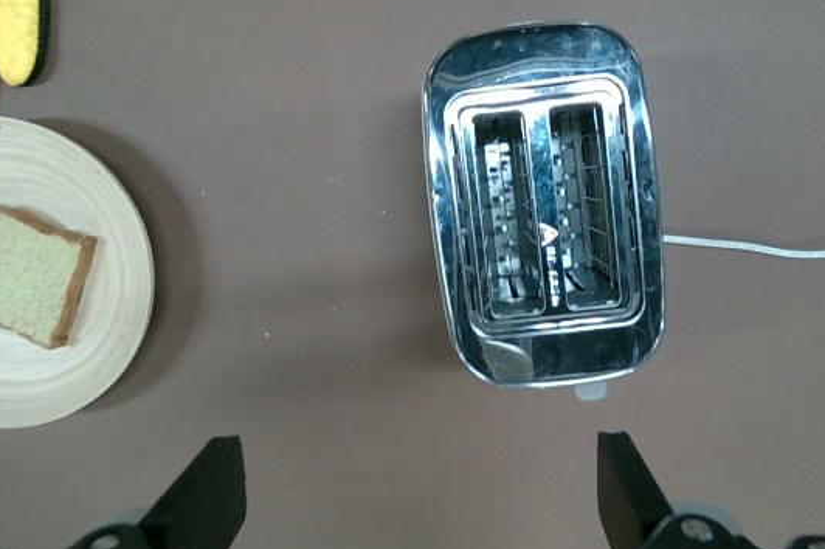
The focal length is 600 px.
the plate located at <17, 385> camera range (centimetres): 60
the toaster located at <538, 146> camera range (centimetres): 41
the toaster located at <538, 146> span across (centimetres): 15
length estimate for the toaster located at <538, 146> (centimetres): 25
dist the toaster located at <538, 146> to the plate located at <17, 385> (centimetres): 58
